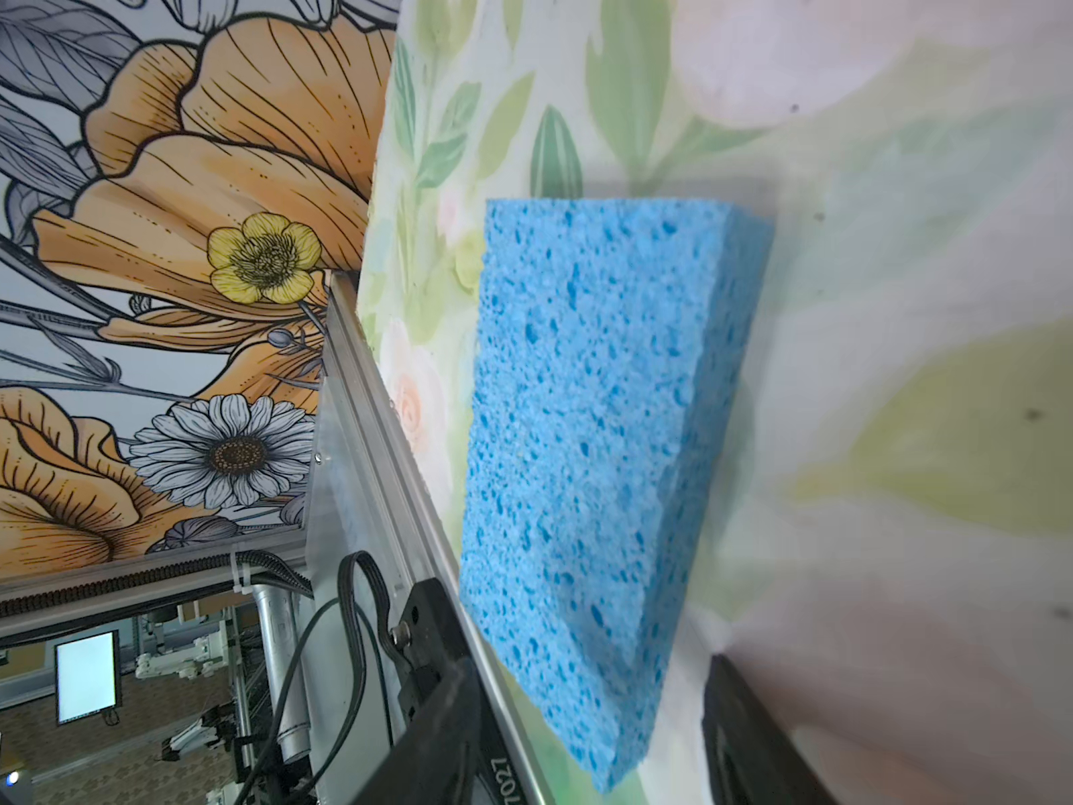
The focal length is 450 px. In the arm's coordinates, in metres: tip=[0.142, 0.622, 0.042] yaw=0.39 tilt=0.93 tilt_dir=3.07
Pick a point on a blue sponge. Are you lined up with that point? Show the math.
Blue sponge: pixel (619, 292)
Going straight down, the gripper lands at: (611, 670)
Error right in the picture ~ 0.002 m
Error up in the picture ~ 0.075 m
Picture right, in the arm's axes = (cos(yaw), sin(yaw)) = (cos(0.39), sin(0.39)) = (0.925, 0.380)
Picture up, in the arm's axes = (-sin(yaw), cos(yaw)) = (-0.380, 0.925)
Move = error right * picture right + error up * picture up = 0.002 * (0.925, 0.380) + 0.075 * (-0.380, 0.925) = (-0.027, 0.070) m
Goal = tip + move = (0.142, 0.622) + (-0.027, 0.070) = (0.115, 0.692) m
Distance to move = sqrt((-0.027)**2 + 0.070**2) = 0.075 m
Lined up (within 0.02 m)? 0.075 >= 0.02, so no
